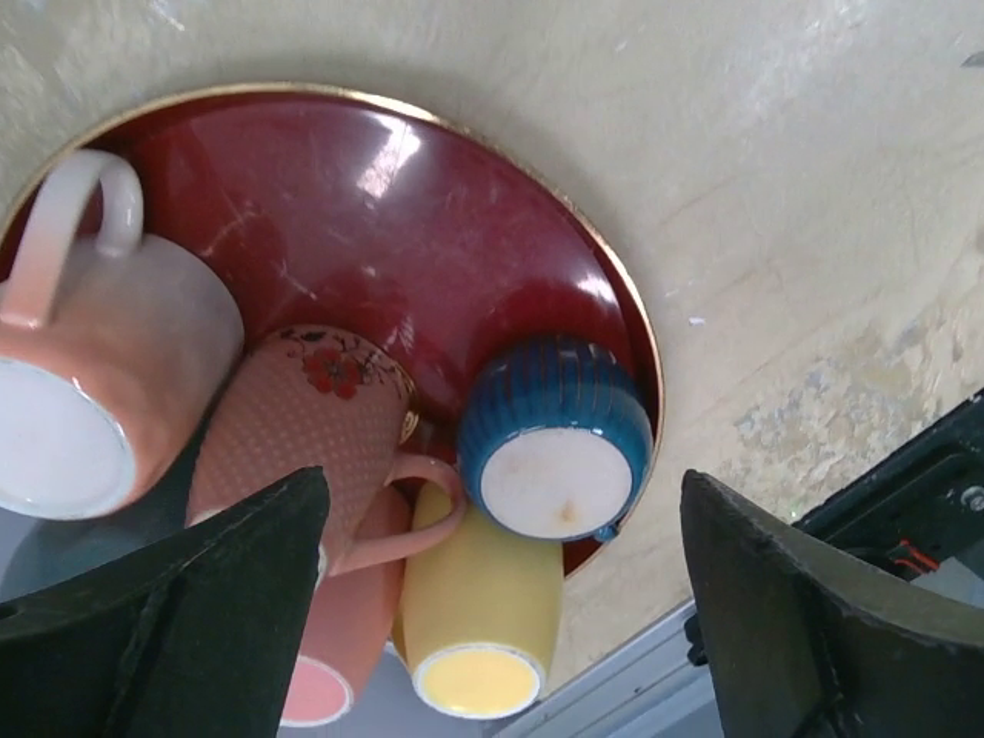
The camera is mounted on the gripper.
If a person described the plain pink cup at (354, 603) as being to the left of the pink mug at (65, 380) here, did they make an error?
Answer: yes
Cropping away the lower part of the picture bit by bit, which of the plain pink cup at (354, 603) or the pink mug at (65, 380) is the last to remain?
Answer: the pink mug
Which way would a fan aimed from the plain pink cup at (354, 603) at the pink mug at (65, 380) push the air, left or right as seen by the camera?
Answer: left
